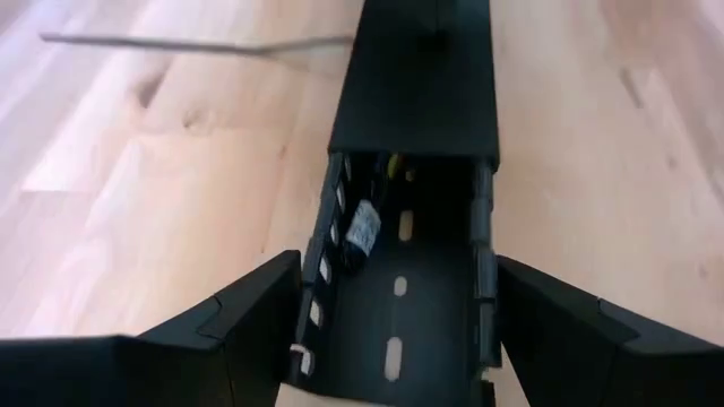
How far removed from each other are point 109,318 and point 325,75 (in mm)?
153

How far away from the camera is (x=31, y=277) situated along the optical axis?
0.15 metres

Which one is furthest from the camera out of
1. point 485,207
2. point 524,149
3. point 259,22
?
point 259,22

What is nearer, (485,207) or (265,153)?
(485,207)

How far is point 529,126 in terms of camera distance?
0.561 feet

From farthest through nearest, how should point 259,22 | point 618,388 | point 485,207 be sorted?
point 259,22 > point 485,207 > point 618,388

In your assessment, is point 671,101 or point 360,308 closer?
point 360,308

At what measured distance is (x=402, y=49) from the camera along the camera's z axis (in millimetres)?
131

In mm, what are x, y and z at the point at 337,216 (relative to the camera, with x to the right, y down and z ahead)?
(-8, 3, 106)

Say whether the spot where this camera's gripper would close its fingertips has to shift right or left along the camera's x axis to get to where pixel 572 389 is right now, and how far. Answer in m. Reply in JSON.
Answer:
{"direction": "right", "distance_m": 0.029}

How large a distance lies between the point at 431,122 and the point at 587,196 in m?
0.08

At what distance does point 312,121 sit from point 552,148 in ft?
0.37

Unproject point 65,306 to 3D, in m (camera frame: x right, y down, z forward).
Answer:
(-0.121, 0.040, 0.146)

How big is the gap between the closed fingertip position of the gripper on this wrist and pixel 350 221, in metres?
0.02

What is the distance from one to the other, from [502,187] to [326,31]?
0.15 m

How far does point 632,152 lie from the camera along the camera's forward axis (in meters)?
0.16

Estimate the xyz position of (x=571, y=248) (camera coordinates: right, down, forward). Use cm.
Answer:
(7.9, 1.6, 13.8)

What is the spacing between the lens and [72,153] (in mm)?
191

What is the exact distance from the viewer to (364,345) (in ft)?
0.34

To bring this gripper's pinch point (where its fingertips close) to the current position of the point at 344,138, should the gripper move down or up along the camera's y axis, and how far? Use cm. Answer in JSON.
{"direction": "up", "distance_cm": 4.0}

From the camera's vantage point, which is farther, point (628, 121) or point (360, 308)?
point (628, 121)

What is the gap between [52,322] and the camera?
14.3 cm

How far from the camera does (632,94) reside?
0.573ft

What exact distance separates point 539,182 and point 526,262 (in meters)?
0.04

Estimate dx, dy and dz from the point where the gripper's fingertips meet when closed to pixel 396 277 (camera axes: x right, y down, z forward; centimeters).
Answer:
(0.0, 0.3, 0.5)

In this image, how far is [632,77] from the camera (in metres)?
0.18

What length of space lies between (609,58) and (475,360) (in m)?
0.18
